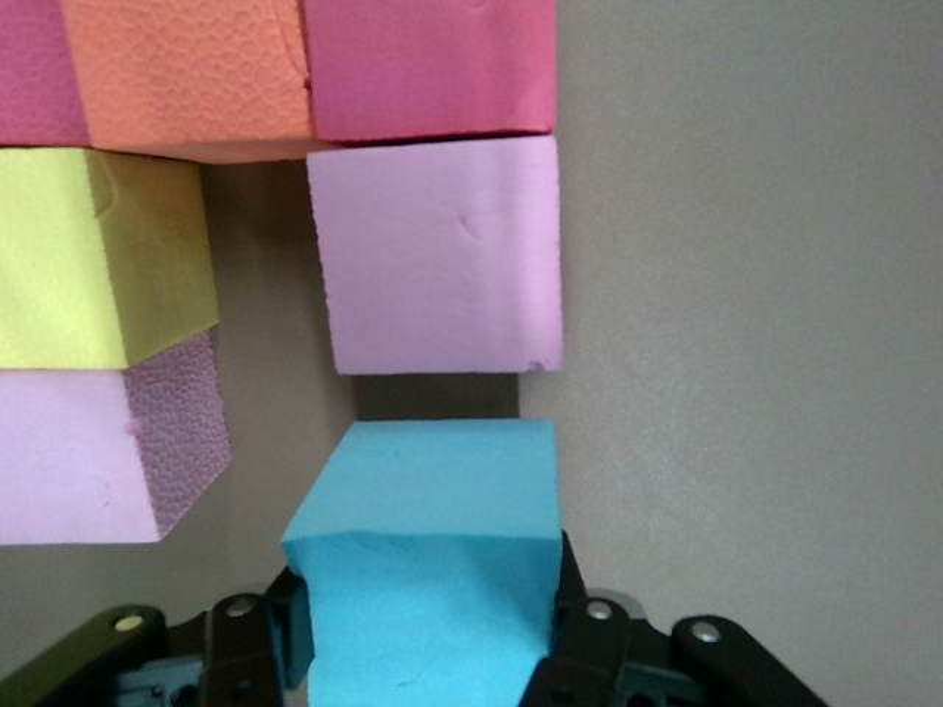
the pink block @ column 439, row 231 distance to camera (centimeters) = 14.5
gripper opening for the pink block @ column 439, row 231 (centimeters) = 6.1
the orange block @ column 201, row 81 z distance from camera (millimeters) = 139
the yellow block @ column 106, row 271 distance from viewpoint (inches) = 6.1
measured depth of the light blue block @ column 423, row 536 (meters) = 0.121
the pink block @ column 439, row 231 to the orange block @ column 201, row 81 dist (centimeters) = 6.8
